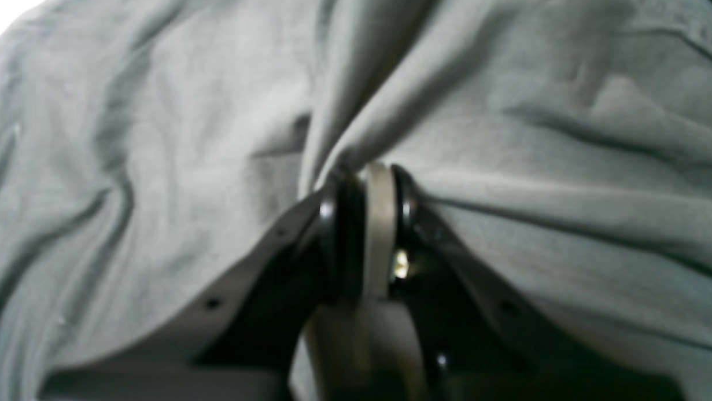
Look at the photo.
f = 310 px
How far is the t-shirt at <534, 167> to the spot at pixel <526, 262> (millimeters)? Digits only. 33
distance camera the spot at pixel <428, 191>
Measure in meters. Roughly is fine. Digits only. 0.11
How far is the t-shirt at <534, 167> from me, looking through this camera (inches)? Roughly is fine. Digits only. 4
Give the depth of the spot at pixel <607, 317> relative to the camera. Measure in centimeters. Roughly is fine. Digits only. 10
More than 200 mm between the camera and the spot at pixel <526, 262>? No.
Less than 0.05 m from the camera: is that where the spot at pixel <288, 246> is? No.
